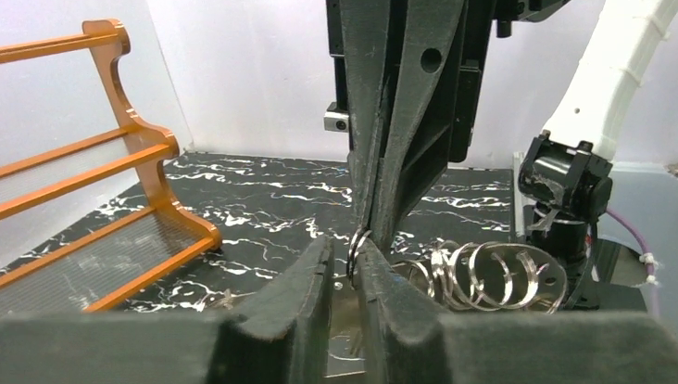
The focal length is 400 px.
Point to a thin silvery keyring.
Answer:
(357, 246)

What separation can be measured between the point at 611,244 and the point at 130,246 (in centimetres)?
67.3

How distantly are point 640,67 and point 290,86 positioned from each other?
0.591m

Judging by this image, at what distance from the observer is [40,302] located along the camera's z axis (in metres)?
0.516

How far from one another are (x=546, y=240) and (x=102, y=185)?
0.757 metres

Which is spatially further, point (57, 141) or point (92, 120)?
point (92, 120)

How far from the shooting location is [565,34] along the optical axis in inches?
24.12

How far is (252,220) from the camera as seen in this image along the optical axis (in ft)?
2.124

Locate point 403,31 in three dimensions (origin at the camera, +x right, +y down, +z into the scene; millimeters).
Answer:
(25, -63, 157)

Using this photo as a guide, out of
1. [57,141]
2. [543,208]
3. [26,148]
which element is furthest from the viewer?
[57,141]

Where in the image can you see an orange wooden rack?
[104,155]

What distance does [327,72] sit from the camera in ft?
2.543

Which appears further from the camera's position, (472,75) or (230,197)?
(230,197)

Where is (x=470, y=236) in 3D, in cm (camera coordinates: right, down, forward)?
(18.3, 6.1, 55.1)

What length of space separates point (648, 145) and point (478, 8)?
674 mm

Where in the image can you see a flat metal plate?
(483,275)

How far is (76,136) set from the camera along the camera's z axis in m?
0.705

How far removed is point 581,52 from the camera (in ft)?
2.025

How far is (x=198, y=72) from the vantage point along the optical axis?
0.876 metres

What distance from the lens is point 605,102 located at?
15.57 inches
